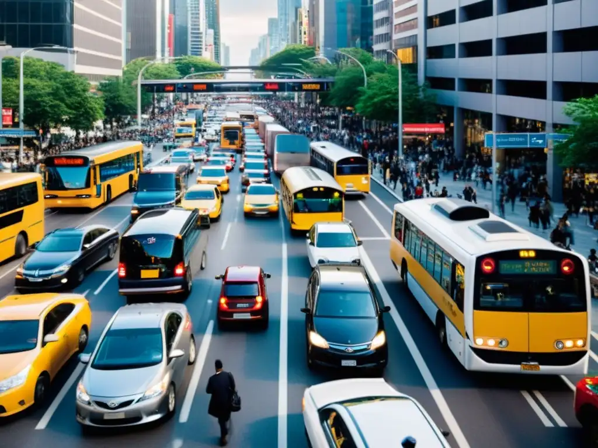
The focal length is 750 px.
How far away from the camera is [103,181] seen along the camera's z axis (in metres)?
38.0

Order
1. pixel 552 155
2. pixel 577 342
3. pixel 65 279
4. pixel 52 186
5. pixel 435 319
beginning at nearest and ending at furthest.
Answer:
pixel 577 342 < pixel 435 319 < pixel 65 279 < pixel 52 186 < pixel 552 155

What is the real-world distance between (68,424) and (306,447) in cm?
424

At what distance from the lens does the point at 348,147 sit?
7306 centimetres

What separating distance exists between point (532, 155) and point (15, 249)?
38.4 meters

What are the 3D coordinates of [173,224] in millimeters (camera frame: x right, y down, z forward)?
(-3488, 8, 20828)

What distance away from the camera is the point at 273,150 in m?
57.9

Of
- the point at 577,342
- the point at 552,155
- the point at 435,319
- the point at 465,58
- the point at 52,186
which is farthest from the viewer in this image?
the point at 465,58

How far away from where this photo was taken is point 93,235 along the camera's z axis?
24.2 m

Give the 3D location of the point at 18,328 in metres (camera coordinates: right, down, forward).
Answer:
(-5.32, 1.98, 14.22)

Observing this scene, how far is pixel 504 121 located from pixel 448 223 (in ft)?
127

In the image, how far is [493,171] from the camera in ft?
97.9

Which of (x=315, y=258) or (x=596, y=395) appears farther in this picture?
(x=315, y=258)

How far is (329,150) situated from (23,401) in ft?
115

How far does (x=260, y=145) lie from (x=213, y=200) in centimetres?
3101

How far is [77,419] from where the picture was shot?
12367mm

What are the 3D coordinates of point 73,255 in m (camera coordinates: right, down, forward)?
(-6.78, 0.96, 22.45)

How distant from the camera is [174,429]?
12617 millimetres

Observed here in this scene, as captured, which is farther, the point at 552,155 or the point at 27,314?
the point at 552,155

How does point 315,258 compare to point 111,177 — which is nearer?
point 315,258

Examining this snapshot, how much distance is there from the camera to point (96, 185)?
36719 millimetres

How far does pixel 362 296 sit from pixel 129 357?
17.3 ft

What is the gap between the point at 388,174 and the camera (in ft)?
167
